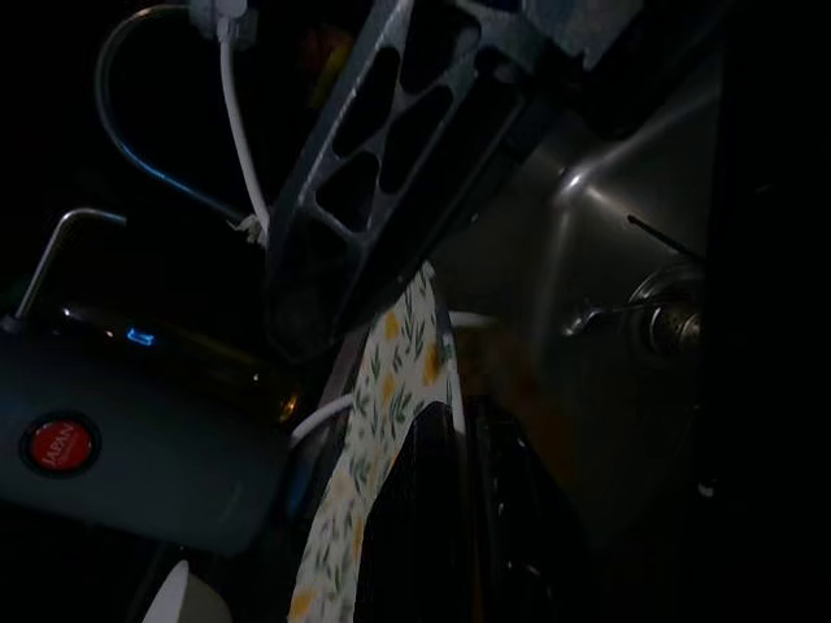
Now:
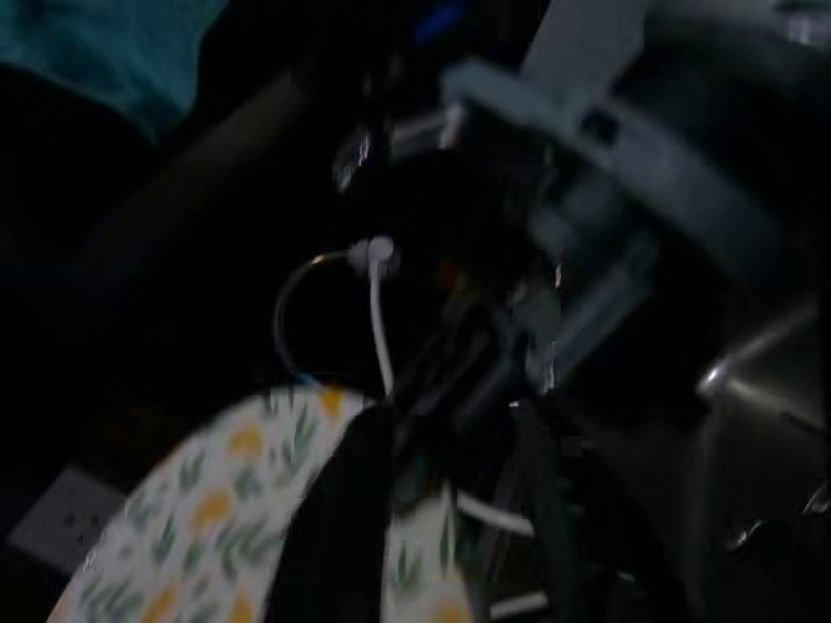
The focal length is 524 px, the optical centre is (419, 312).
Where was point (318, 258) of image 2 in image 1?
[145, 11]
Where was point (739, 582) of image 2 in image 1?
[570, 358]
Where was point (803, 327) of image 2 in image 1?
[661, 135]
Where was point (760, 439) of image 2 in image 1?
[605, 240]
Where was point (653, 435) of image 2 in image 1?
[514, 236]
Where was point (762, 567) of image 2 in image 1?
[590, 346]
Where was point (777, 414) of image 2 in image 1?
[623, 217]
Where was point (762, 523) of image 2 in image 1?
[597, 312]
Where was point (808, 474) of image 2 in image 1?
[639, 268]
